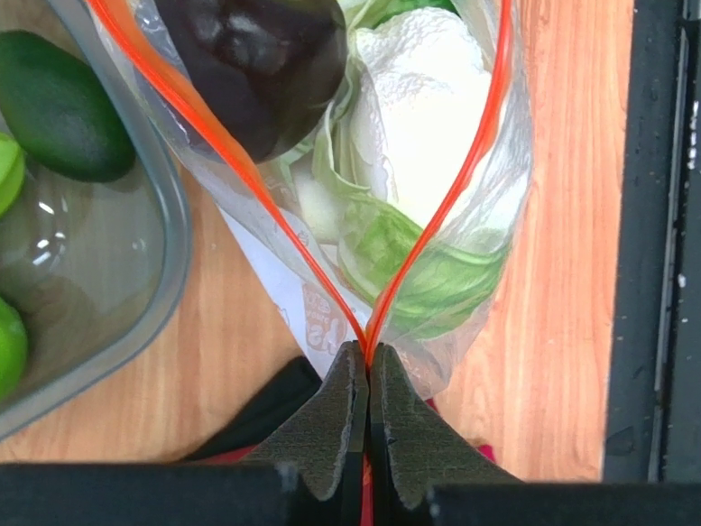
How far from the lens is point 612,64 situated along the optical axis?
13.84 inches

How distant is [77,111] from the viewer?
313mm

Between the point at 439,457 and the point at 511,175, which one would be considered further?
the point at 511,175

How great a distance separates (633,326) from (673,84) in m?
0.15

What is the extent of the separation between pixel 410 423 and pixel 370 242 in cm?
9.1

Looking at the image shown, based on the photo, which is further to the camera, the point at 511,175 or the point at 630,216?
the point at 630,216

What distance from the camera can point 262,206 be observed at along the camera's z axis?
0.531 feet

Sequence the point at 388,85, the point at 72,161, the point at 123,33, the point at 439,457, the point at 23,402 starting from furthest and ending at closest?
1. the point at 72,161
2. the point at 23,402
3. the point at 388,85
4. the point at 123,33
5. the point at 439,457

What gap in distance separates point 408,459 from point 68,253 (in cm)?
35.2

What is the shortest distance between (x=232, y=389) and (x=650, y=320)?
0.27 m

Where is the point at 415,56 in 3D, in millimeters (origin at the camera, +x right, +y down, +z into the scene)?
(21, -65, 185)

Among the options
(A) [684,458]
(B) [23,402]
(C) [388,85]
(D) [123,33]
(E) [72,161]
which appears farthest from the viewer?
(A) [684,458]

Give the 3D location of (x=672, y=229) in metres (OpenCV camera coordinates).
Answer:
(0.201, -0.021, 0.358)

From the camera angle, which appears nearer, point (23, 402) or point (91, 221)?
point (23, 402)

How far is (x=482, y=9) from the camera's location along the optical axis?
18.1 centimetres

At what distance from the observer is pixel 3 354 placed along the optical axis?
0.32 m

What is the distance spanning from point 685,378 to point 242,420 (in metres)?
0.28

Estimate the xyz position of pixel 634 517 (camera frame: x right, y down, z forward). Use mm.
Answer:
(16, 14, 31)

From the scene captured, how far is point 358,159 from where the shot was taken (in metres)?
0.18

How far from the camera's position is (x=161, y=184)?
0.950 feet

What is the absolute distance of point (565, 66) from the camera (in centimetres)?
35.5

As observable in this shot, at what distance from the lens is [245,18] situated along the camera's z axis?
0.17m

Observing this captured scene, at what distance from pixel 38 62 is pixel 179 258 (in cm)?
13.4
